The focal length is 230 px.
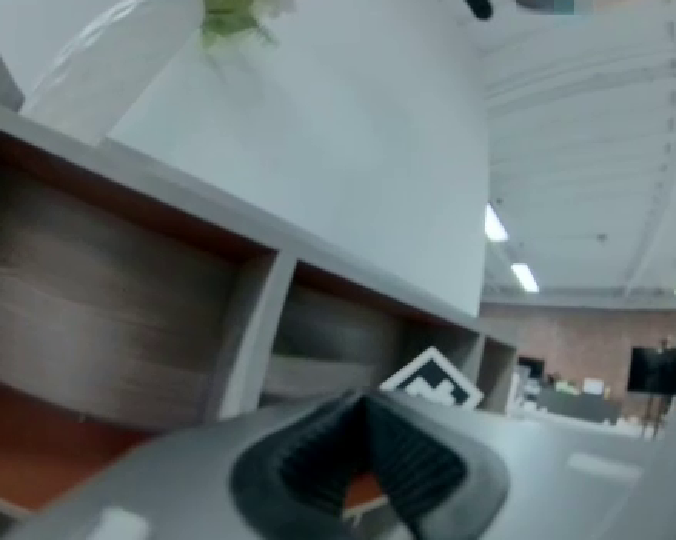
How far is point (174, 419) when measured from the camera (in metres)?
0.19

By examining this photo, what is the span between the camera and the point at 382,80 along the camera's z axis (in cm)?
38.4

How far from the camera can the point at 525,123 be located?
1.22 meters

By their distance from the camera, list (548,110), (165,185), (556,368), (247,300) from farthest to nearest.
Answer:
1. (556,368)
2. (548,110)
3. (247,300)
4. (165,185)

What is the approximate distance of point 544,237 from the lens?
2.37 m

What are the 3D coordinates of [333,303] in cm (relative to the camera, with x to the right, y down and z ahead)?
(-0.7, 4.6, 31.2)

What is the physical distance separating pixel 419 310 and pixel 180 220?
21.3 centimetres

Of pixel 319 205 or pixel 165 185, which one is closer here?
pixel 165 185

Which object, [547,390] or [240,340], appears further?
[547,390]

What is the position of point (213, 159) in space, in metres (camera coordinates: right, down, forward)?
(-0.137, -0.120, 0.226)

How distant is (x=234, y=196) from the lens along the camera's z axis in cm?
22.6

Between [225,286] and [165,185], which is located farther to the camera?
[225,286]

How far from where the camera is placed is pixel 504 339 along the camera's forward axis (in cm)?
35.8

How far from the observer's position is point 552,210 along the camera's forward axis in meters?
1.87

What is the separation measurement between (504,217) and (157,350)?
314.8 centimetres

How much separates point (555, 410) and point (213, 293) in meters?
2.87

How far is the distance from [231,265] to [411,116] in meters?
0.47

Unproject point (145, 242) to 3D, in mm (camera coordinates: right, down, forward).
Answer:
(-182, -27, 187)

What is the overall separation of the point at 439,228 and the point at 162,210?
486 mm

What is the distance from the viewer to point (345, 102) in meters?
0.33

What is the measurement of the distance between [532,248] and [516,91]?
2524mm

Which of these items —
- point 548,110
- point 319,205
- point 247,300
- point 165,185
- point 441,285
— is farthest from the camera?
point 548,110

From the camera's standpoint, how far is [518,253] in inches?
117.36
